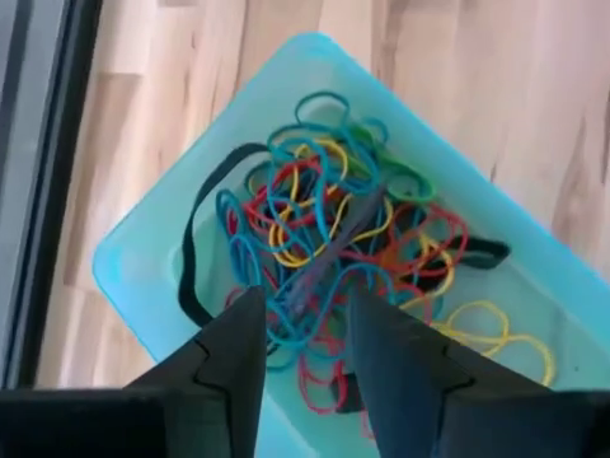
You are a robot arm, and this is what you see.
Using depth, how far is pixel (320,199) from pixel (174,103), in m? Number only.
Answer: 0.143
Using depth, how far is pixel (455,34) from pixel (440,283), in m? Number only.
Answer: 0.153
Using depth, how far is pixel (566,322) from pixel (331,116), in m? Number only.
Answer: 0.180
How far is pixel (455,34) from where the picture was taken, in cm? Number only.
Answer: 26.2
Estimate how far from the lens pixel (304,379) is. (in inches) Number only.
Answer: 10.3
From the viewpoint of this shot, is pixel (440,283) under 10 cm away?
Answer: no
